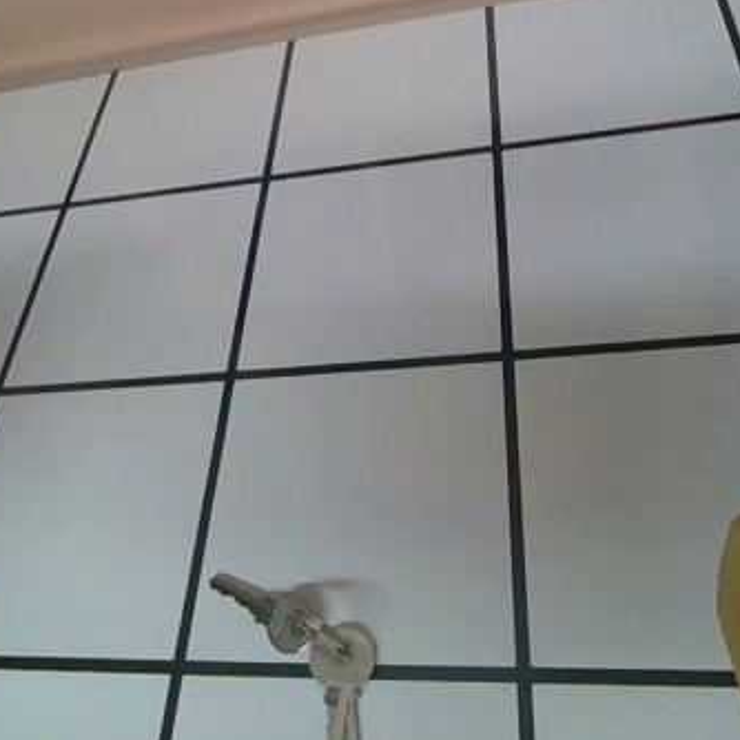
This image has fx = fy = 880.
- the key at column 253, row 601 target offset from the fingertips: Left: 2.3 cm, then down: 14.1 cm, then forward: 12.0 cm
